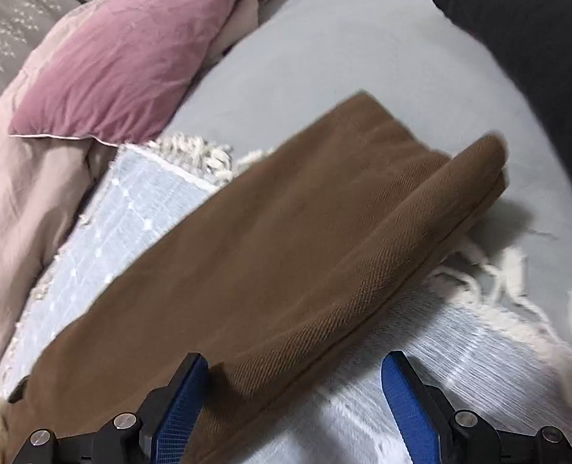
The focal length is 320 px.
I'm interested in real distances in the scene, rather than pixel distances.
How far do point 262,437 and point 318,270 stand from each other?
9.0 cm

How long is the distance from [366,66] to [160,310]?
26.8cm

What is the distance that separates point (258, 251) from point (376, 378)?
3.64 inches

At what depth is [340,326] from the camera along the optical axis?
0.110 metres

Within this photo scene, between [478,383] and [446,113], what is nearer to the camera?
[478,383]

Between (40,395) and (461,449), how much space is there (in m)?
0.343

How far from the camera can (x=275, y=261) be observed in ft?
0.552

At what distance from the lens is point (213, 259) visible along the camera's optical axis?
19.4 cm

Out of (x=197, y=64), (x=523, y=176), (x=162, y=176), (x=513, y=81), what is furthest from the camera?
(x=197, y=64)

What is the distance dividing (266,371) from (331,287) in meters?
0.040

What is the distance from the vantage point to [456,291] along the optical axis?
0.417ft

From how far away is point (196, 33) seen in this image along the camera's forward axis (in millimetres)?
495

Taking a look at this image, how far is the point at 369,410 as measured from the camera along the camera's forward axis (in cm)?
12.0

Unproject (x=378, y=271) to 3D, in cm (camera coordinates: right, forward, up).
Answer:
(3.3, 11.0, -1.4)

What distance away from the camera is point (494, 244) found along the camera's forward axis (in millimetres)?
126

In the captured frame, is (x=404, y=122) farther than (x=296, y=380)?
Yes

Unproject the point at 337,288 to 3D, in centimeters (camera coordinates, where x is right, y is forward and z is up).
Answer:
(1.9, 11.7, -2.1)

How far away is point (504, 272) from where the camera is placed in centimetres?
11.8

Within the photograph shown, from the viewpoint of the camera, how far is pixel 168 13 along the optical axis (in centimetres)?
47.2

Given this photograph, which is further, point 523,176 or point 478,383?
point 523,176

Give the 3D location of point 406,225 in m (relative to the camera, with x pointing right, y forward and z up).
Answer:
(0.044, 0.111, 0.003)

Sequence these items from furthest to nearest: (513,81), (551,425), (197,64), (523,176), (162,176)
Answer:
(197,64) → (162,176) → (513,81) → (523,176) → (551,425)

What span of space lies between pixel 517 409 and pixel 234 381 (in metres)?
0.115
